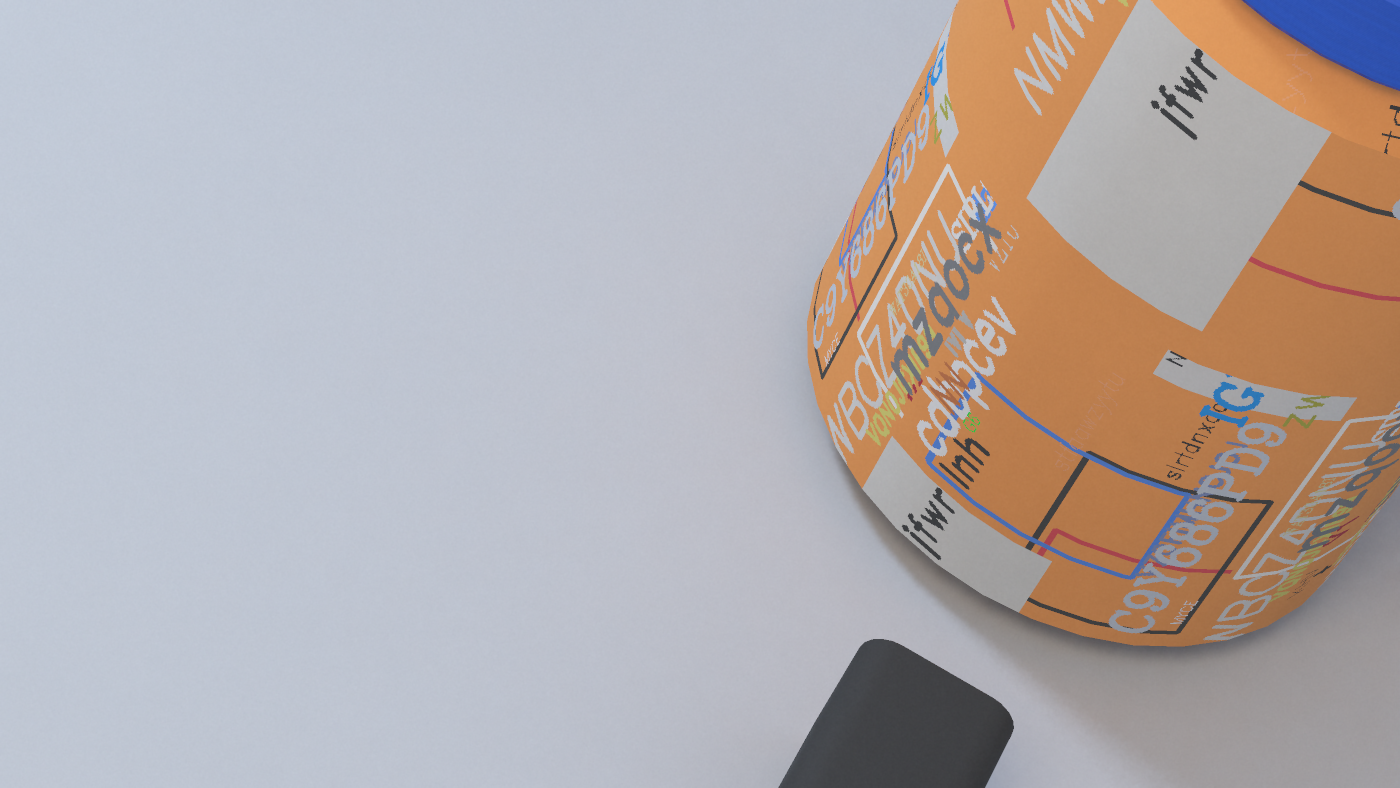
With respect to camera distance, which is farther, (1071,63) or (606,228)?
(606,228)

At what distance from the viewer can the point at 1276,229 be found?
0.43 metres

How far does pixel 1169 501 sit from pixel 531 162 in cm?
11.4

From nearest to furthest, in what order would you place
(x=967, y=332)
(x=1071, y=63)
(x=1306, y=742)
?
1. (x=1071, y=63)
2. (x=967, y=332)
3. (x=1306, y=742)

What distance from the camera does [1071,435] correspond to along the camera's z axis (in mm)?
462

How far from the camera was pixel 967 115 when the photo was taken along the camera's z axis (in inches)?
17.93

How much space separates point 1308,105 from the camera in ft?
1.35

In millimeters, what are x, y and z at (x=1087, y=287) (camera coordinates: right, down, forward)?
(49, -13, 445)

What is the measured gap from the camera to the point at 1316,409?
451mm

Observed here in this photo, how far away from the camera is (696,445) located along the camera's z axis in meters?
0.50

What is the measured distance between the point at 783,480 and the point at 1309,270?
3.81 inches

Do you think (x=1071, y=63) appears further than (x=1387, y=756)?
No

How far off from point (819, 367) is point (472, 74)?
0.07 m

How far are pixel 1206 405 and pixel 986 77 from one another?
0.166 feet

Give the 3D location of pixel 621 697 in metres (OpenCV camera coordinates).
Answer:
(-0.010, 0.040, 0.467)

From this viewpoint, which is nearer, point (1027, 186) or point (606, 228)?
point (1027, 186)

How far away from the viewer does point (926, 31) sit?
564mm

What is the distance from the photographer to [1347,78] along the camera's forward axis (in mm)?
412

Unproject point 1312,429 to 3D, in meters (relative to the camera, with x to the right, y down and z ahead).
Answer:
(0.079, 0.005, 0.454)

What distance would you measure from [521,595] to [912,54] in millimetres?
133

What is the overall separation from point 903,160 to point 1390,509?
0.346 ft

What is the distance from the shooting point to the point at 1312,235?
42.5 centimetres

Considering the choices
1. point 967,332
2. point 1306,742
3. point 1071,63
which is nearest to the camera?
point 1071,63
